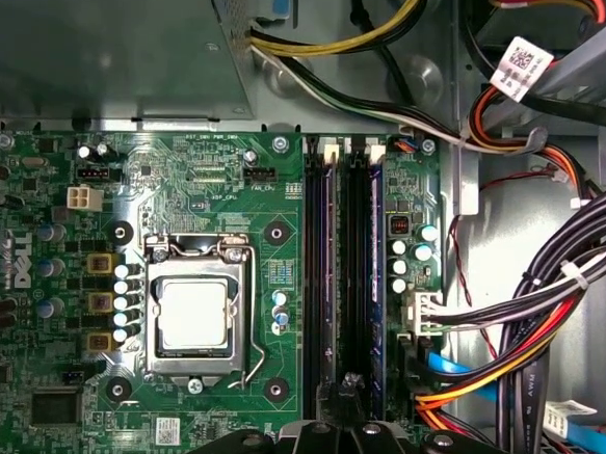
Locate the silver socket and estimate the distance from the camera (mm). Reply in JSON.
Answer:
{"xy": [193, 314], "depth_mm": 193}

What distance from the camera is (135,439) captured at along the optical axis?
7.63 inches

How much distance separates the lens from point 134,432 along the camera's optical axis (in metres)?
0.194

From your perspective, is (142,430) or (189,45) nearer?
(189,45)

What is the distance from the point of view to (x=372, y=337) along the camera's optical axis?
182mm

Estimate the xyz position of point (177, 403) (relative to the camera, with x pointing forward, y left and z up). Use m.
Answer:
(0.195, 0.060, -0.085)

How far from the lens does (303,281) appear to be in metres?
0.196

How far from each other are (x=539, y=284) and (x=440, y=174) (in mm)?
73

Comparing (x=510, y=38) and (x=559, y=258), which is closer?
(x=559, y=258)

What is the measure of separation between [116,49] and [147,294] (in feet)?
0.347

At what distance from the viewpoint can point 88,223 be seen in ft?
0.657

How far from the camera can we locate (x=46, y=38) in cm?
13.4

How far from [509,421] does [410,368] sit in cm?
4.2

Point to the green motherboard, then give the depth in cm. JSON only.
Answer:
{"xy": [241, 244], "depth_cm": 19.8}

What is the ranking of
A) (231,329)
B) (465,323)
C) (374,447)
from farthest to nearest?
(231,329)
(465,323)
(374,447)

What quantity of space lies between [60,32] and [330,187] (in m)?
0.118

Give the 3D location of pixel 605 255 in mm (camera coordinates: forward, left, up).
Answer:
(144, -109, -10)

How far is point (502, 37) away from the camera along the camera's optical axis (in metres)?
0.203

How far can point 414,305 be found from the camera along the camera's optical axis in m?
0.178
